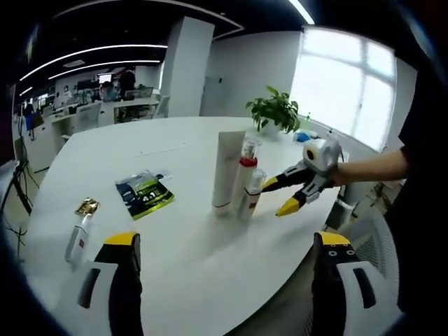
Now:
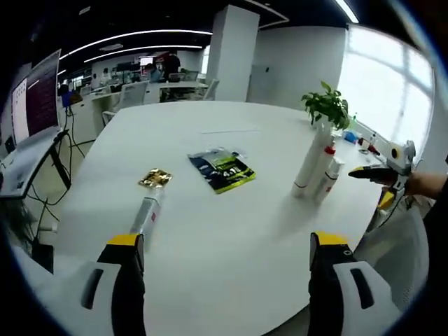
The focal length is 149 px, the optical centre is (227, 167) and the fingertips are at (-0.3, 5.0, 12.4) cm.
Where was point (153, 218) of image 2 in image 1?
[81, 244]
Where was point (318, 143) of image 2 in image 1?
[224, 157]
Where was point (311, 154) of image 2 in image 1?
[222, 170]
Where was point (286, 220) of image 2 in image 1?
[202, 243]
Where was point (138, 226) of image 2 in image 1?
[69, 252]
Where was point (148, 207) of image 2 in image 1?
[76, 235]
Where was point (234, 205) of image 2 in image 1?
[148, 230]
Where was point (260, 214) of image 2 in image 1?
[172, 238]
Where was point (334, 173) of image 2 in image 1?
[254, 188]
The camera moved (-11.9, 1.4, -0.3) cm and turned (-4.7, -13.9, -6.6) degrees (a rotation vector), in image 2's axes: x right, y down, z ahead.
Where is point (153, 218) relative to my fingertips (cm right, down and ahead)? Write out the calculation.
Same point in image 1: (81, 244)
Lens distortion: too large to triangulate
Depth by eye ≈ 22.3 cm
Right of the camera ≈ -12.7 cm
Down from the camera ≈ 8.7 cm
From the fingertips = (right, down, depth) - fingertips = (-12.7, 8.7, 22.3) - (-0.3, 5.0, 12.4) = (-12.4, 3.7, 9.9) cm
Would the fingertips close on that exact spot? no
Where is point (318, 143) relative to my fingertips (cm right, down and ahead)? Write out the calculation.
Same point in image 1: (224, 157)
Lens distortion: too large to triangulate
Depth by eye ≈ 24.1 cm
Right of the camera ≈ 17.3 cm
Down from the camera ≈ -4.6 cm
From the fingertips = (right, down, depth) - fingertips = (17.3, -4.6, 24.1) - (-0.3, 5.0, 12.4) = (17.6, -9.6, 11.7) cm
Would the fingertips close on that exact spot? no
